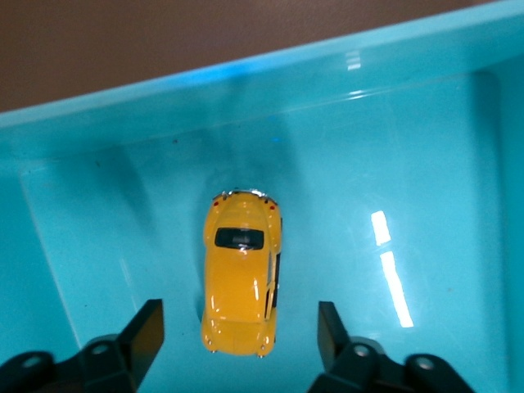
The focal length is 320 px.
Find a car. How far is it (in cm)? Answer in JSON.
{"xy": [241, 274], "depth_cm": 17.4}
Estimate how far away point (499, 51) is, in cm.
15.8
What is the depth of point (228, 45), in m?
0.181
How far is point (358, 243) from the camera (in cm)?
20.1
